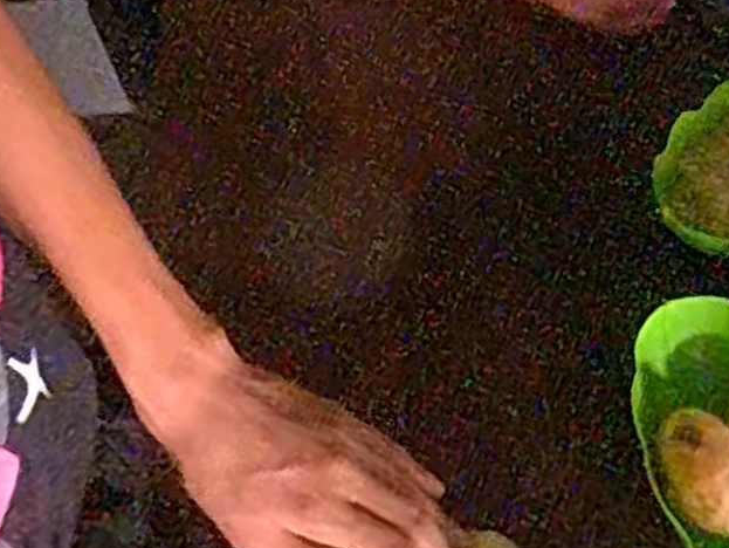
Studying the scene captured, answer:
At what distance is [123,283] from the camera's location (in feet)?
1.537

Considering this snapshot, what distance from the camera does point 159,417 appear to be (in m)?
0.472

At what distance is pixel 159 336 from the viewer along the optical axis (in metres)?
0.470

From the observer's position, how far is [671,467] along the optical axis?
0.478m

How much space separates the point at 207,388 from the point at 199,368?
0.035ft

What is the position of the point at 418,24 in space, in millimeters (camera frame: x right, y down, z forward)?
(43, -195, 678)

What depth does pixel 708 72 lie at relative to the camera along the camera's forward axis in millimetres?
575

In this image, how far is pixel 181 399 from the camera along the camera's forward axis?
469mm

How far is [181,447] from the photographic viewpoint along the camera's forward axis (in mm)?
473

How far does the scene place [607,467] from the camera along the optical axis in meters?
0.518

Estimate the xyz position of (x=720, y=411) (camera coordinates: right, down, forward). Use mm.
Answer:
(198, 74, 499)

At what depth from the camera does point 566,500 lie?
51.8 cm

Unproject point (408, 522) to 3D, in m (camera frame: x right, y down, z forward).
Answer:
(0.024, 0.119, 0.469)
